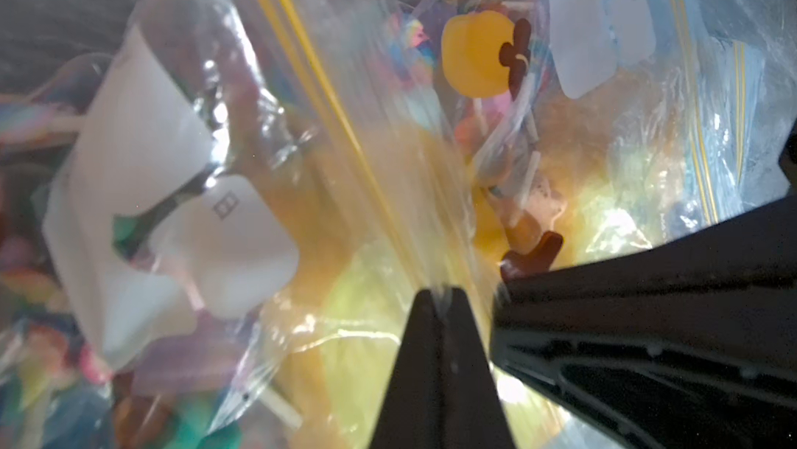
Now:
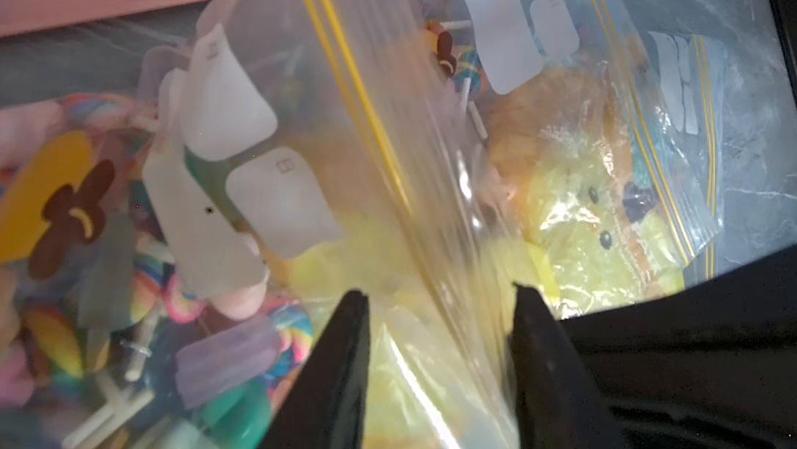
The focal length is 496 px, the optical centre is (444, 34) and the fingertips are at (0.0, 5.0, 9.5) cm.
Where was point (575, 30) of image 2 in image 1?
[653, 29]
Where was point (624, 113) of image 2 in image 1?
[686, 126]
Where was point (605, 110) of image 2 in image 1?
[667, 122]
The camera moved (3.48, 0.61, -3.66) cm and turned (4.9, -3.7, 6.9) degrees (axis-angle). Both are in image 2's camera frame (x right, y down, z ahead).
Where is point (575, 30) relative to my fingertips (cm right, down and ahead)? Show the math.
In image 1: (653, 29)
Lens distortion: small
With the camera's turn undone = (653, 29) rotated by (-4.9, 3.7, -6.9) degrees = (692, 44)
Parallax in x = 692 - 575 = 117 px
Pixels from centre = 692 - 444 = 248 px
Depth = (focal length * move right - pixels from centre * move ahead) / parallax = (496 * 3.48 - 248 * (-3.66)) / 117 = (1726.08 - (-907.68)) / 117 = 2633.76 / 117 = 22.5 cm
Right of the camera = (x - centre x) * depth / focal length = (575 - 444) * 22.5 / 496 = 5.9 cm
Down from the camera = (y - centre y) * depth / focal length = (30 - 34) * 22.5 / 496 = -0.2 cm
Offset = (right, down, depth) - fingertips = (5.9, -0.2, 22.5) - (0.0, 5.0, 9.5) = (5.9, -5.2, 13.0) cm
Between the fingers? no
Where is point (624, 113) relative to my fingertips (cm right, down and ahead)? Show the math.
In image 1: (686, 126)
Lens distortion: small
With the camera's turn undone = (686, 126) rotated by (-4.9, 3.7, -6.9) degrees = (744, 141)
Parallax in x = 744 - 624 = 120 px
Pixels from centre = 744 - 444 = 300 px
Depth = (focal length * move right - pixels from centre * move ahead) / parallax = (496 * 3.48 - 300 * (-3.66)) / 120 = (1726.08 - (-1098)) / 120 = 2824.08 / 120 = 23.5 cm
Right of the camera ~ 8.6 cm
Down from the camera ~ 3.5 cm
Offset = (right, down, depth) - fingertips = (8.6, 3.5, 23.5) - (0.0, 5.0, 9.5) = (8.6, -1.5, 14.0) cm
Between the fingers? no
